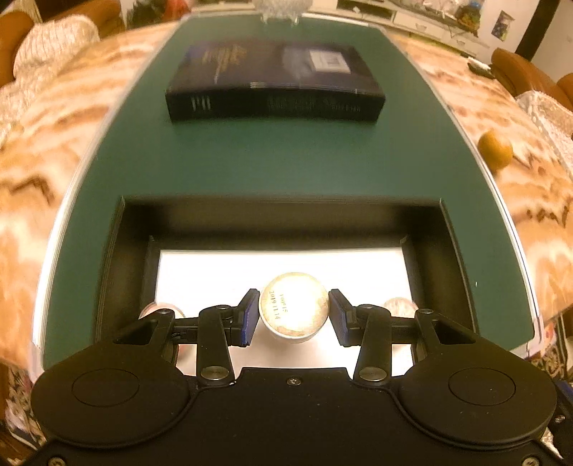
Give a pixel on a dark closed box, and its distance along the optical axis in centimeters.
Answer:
(275, 82), 28.1 centimeters

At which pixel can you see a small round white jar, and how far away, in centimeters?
[294, 310], 13.2 centimeters

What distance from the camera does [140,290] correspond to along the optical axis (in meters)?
0.196

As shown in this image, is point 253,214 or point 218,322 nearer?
point 218,322

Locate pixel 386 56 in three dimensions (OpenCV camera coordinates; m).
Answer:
(0.209, -0.389, 0.478)

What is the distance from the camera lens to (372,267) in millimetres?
234

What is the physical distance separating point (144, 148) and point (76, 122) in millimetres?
206

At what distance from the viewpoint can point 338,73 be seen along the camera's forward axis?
30.8 centimetres

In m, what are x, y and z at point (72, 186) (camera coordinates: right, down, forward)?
(-0.267, -0.053, 0.240)

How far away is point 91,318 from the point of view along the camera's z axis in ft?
0.593

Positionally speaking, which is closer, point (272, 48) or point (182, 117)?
point (182, 117)

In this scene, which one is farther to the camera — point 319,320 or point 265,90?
point 265,90

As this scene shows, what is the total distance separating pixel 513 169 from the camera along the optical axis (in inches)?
14.72

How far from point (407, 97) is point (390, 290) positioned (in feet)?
1.137

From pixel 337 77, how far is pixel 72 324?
408 millimetres

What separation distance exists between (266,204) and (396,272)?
0.445 feet

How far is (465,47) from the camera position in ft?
5.020

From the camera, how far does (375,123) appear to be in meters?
0.338

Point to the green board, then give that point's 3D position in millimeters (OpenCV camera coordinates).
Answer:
(286, 161), at (-7, -76, 286)

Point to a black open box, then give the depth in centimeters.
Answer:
[425, 229], 22.4 centimeters

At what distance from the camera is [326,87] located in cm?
28.7
